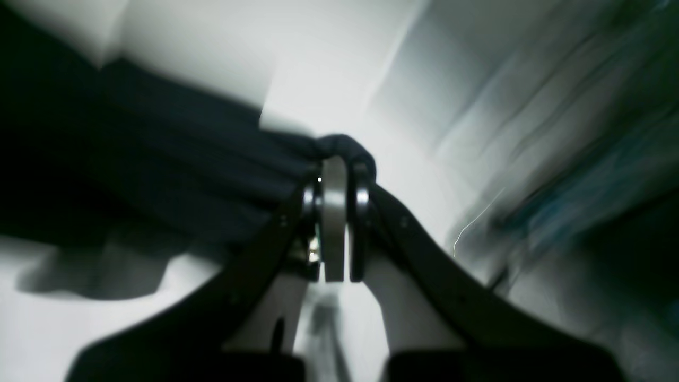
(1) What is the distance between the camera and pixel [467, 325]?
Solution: 0.050 meters
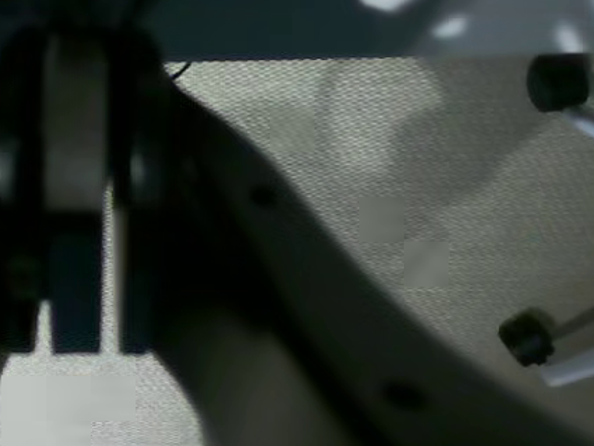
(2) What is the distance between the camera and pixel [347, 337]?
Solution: 0.068 meters
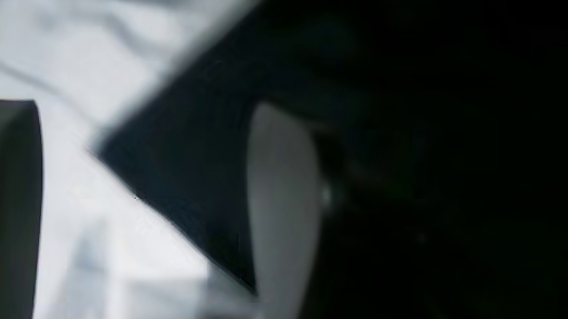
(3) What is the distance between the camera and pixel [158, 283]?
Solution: 0.268 meters
